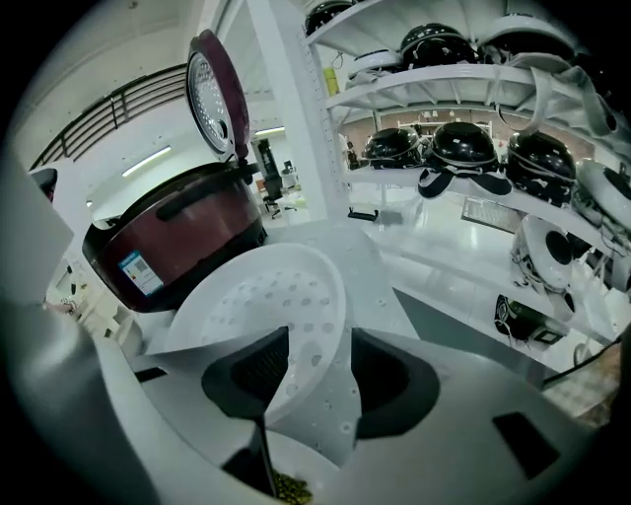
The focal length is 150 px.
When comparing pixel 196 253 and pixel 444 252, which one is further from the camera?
pixel 444 252

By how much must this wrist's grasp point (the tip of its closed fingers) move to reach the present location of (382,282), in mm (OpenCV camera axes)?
(89, -22, 79)

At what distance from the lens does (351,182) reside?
83.2cm

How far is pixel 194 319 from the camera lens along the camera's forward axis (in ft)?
0.482

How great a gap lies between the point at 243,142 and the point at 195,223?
182 mm

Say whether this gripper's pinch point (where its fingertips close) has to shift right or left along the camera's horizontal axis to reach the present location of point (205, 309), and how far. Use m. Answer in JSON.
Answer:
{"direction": "left", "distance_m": 0.135}

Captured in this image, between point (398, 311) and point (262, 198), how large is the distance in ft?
15.280

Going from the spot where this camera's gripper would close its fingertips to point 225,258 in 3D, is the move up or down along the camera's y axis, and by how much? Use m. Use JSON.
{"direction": "up", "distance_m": 0.053}

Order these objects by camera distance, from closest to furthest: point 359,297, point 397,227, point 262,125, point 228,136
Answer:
point 359,297
point 228,136
point 397,227
point 262,125

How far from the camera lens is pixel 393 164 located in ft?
2.251

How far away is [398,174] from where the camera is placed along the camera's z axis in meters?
0.625

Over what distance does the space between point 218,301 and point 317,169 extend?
2.828 feet

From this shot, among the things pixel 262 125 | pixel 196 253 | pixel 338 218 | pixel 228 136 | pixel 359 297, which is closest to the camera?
pixel 359 297

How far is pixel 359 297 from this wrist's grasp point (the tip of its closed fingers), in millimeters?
88

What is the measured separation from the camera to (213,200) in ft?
0.649

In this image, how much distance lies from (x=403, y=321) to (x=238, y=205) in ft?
0.987

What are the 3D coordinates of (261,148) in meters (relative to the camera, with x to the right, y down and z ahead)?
(-2.305, -4.436, 4.973)

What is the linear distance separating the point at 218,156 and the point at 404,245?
37.91 inches

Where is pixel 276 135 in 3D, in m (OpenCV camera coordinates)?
(-1.675, -4.848, 4.770)

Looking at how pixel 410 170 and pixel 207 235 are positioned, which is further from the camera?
pixel 410 170

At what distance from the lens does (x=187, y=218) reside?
173 mm

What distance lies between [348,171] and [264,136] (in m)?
5.765

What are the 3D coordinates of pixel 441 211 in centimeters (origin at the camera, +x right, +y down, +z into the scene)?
(102.4, -39.6, 101.5)

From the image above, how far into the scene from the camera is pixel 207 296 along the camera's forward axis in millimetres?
158

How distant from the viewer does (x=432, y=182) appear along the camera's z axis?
42.9 cm

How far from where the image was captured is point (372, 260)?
22.5 centimetres

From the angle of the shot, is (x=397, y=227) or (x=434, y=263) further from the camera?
(x=397, y=227)
